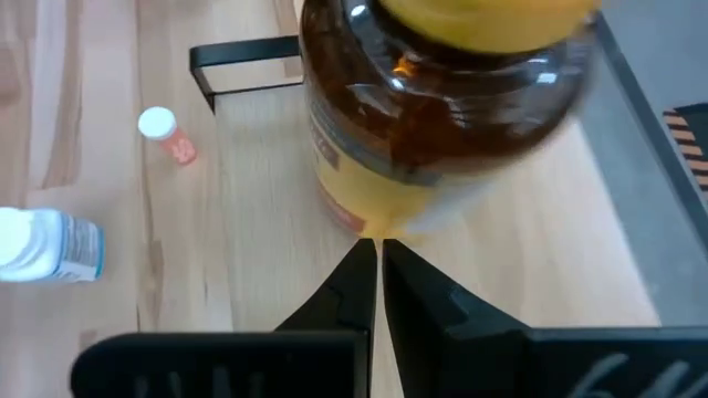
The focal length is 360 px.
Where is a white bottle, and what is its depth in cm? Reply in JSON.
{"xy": [44, 245], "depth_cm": 24.1}
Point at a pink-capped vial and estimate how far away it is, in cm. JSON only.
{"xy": [167, 136], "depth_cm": 28.8}
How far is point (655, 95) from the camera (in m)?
1.49
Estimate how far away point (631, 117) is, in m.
1.46
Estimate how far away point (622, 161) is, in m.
1.40
